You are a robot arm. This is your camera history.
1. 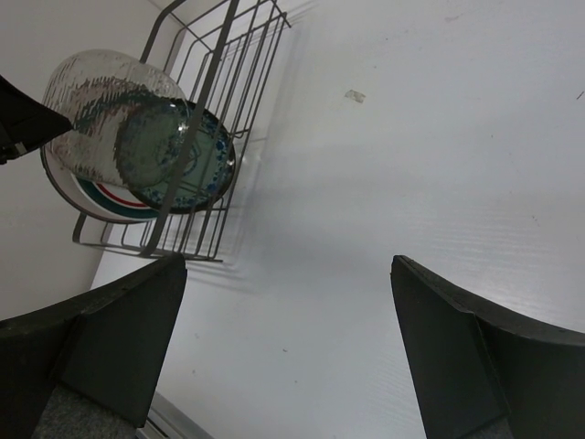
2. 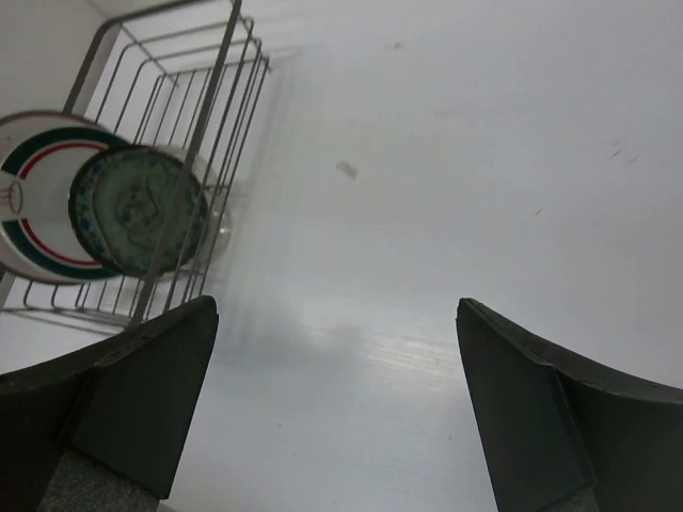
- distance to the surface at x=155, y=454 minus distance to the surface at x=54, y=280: -353 mm.
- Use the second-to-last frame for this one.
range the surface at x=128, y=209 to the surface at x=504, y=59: 455 mm.
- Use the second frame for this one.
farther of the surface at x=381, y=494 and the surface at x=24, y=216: The surface at x=24, y=216.
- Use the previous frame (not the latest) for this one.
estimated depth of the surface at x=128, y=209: 477 mm.
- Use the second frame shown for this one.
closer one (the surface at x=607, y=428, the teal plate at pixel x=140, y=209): The surface at x=607, y=428.
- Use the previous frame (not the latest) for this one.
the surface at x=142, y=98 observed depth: 423 mm.
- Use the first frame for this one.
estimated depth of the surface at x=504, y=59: 293 mm.
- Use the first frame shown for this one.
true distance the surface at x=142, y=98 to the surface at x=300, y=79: 198 mm.
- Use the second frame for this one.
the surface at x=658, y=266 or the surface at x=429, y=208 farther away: The surface at x=429, y=208.
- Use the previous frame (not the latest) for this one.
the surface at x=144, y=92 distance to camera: 423 mm.
